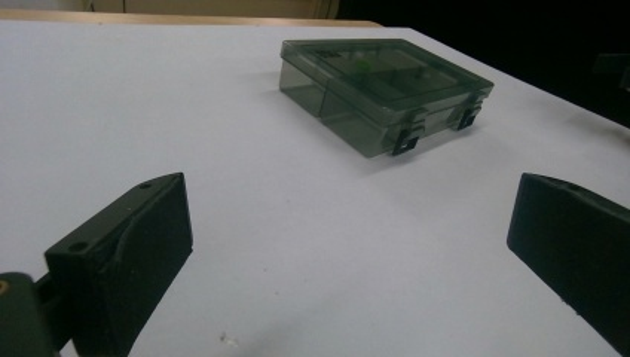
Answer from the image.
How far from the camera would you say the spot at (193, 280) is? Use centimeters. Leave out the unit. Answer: 15.0
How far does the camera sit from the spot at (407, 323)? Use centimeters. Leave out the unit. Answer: 15.9
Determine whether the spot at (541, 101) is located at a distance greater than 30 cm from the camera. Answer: yes
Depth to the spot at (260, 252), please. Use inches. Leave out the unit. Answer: 6.7
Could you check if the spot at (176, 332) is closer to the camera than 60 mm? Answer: no
